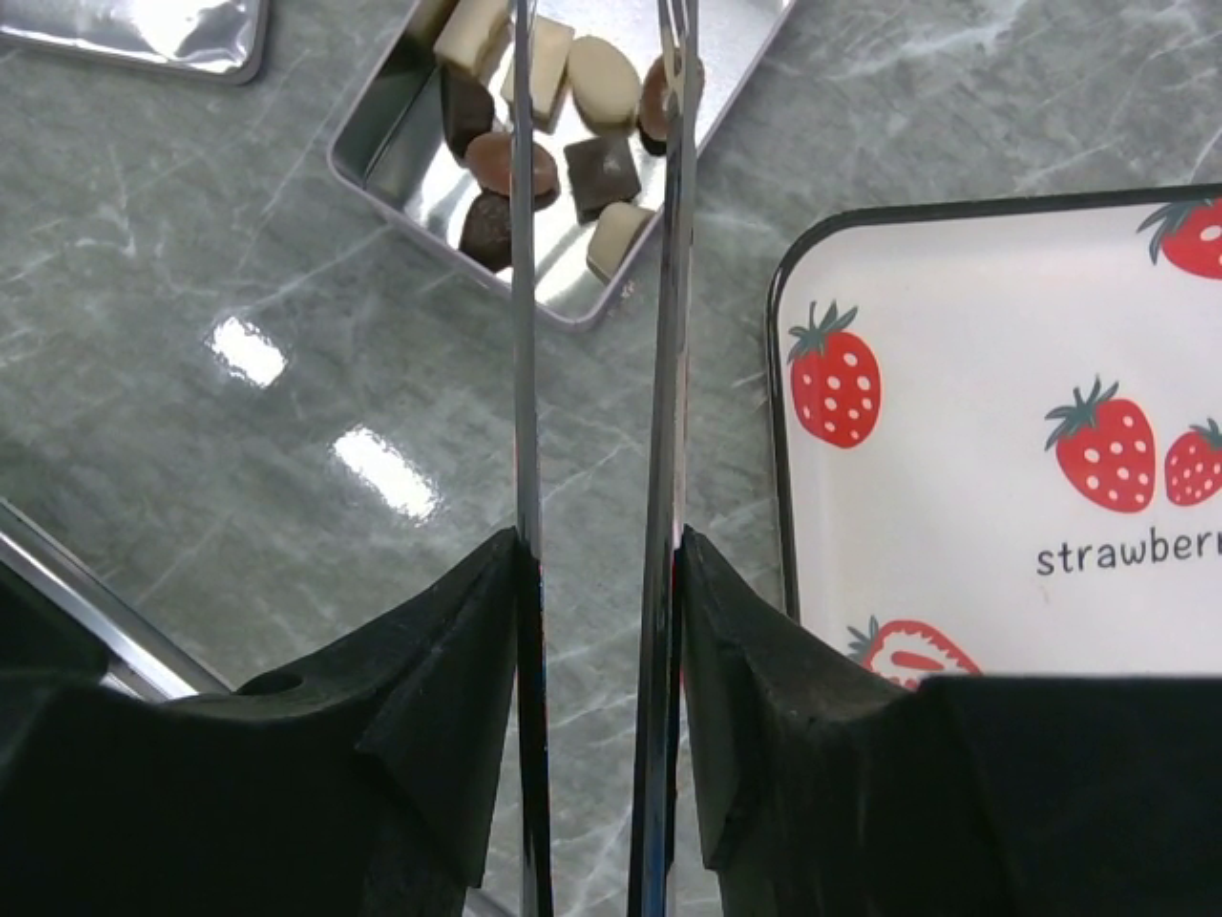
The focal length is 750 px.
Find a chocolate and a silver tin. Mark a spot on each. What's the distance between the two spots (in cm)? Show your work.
Chocolate: at (604, 180), depth ≈ 30.2 cm
Silver tin: at (210, 39), depth ≈ 30.7 cm
Difference across the image ≈ 17.4 cm
Depth difference = 30.7 − 30.2 = 0.5 cm
Distance = √(difference across the image² + depth difference²) = √(17.4² + 0.5²) = 17.4 cm
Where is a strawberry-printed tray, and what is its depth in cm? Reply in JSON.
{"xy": [995, 373], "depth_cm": 33.7}
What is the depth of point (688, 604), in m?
0.120
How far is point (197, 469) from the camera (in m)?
0.324
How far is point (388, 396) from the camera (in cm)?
32.6
